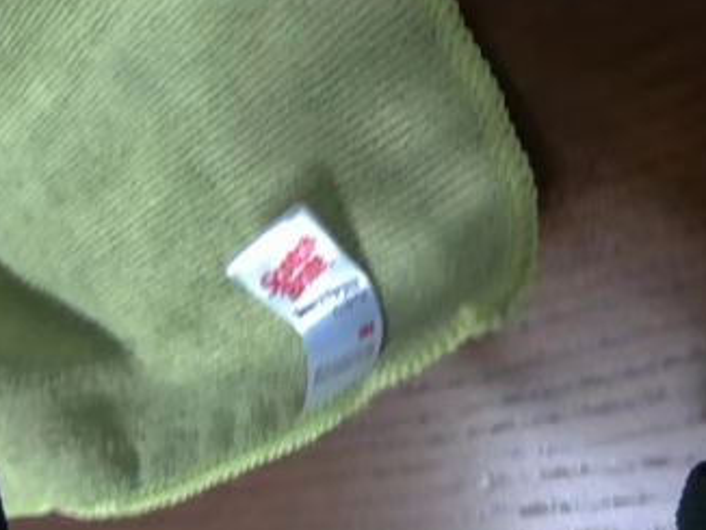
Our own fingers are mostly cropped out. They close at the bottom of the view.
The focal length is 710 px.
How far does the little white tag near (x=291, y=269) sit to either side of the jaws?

My estimate is 8 mm to the left.

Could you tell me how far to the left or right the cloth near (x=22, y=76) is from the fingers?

Roughly 74 mm to the left.

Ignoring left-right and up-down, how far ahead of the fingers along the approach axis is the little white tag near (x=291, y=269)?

Roughly 47 mm ahead of the tips.

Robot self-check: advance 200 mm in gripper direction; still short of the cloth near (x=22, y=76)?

No

